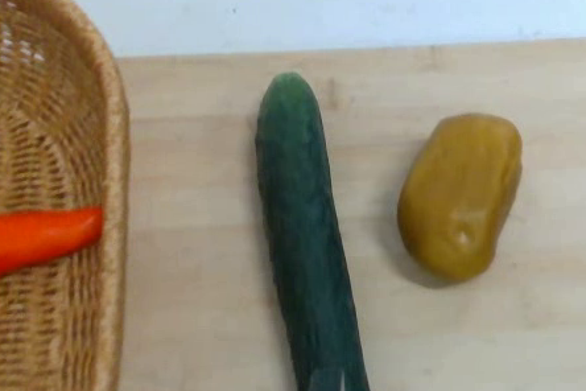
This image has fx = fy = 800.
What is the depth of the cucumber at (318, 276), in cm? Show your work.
Actual size ≈ 3.6 cm
Opposite edges: (276, 285), (346, 271)
Size in pixels = √((346 - 276)² + (285 - 271)²) = 71 px
Depth = focal length · actual size / size in pixels = 800 · 3.6 / 71 = 40.6 cm
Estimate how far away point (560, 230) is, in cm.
44.5
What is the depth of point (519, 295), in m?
0.428
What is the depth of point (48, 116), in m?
0.453
